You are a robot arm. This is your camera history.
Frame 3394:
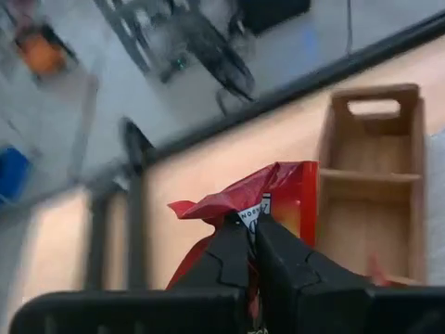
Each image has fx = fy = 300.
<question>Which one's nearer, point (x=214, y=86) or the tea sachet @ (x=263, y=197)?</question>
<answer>tea sachet @ (x=263, y=197)</answer>
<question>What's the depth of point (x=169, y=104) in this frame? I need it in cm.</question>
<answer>214</answer>
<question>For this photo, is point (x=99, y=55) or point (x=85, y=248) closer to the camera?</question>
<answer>point (x=85, y=248)</answer>
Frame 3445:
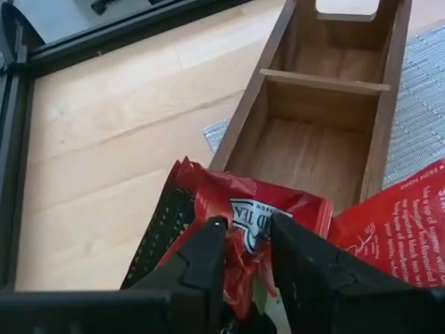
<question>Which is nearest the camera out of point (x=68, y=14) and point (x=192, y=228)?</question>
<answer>point (x=192, y=228)</answer>
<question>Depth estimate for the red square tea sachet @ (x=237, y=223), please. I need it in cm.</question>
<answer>10</answer>
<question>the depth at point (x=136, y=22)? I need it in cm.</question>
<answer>29</answer>
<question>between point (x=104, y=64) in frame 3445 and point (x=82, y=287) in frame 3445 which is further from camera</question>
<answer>point (x=104, y=64) in frame 3445</answer>
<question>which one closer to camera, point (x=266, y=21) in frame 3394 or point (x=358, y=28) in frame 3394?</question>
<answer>point (x=358, y=28) in frame 3394</answer>
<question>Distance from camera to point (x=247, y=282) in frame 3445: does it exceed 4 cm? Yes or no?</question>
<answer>Yes.</answer>
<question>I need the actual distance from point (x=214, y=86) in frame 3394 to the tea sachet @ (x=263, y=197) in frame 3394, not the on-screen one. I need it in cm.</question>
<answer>201</answer>
